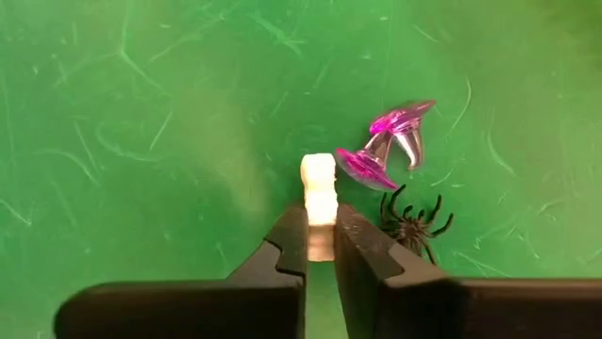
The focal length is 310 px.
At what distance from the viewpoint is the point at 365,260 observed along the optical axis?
0.067 m

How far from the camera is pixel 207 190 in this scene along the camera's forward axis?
112 millimetres

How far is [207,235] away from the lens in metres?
0.112

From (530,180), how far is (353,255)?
0.077 m

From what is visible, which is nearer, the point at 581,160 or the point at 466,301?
the point at 466,301

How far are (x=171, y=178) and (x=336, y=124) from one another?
6.4cm

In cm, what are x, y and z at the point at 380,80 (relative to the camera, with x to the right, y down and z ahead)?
(2.9, -3.1, 10.9)

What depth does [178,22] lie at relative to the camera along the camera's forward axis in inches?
4.43

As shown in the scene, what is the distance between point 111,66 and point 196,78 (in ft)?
0.108

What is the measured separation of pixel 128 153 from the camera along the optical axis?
4.47 inches

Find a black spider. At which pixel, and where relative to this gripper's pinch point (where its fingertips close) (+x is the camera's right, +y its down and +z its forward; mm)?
(412, 224), offset (29, 2, -1)

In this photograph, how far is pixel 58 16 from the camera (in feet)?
0.377

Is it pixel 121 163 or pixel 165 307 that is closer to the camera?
pixel 165 307

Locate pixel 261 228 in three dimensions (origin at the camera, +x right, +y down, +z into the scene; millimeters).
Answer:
(-14, 22, 111)

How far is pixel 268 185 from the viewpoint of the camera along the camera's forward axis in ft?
0.365

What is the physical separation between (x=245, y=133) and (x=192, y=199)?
1.23 inches

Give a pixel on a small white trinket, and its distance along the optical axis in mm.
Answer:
(320, 179), 104 mm

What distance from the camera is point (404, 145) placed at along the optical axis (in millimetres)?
108
